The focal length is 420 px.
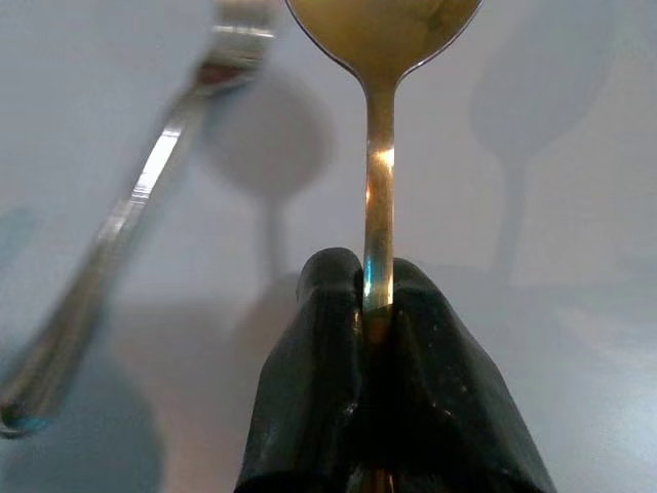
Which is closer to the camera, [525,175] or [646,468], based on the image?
[646,468]

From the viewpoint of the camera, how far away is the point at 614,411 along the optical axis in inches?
4.11

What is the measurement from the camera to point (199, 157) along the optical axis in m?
0.134

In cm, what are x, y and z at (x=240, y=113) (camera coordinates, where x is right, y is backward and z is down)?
(-2.8, -13.8, -4.2)

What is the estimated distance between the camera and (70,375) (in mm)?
115

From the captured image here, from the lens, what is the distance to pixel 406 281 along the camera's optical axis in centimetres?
7.9

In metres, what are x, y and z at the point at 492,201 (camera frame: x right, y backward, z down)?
(0.051, -0.128, -0.012)

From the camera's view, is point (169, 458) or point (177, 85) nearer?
point (169, 458)

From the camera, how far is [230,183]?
12.9cm

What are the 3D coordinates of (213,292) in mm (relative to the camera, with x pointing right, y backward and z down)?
(-32, -118, 14)

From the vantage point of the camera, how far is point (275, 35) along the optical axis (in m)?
0.147

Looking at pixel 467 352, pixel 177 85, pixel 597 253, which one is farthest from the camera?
pixel 177 85

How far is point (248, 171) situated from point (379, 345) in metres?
0.077

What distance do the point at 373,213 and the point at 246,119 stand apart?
0.244ft

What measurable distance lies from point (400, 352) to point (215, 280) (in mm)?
68

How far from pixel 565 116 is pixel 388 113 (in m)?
0.078

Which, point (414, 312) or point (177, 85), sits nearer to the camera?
point (414, 312)

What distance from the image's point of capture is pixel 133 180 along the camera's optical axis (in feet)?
0.443

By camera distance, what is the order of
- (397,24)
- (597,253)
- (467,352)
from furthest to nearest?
(597,253), (397,24), (467,352)

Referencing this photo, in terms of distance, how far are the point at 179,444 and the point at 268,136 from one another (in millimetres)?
91

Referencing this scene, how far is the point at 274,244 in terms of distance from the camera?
0.401 feet

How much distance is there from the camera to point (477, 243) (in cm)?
12.4
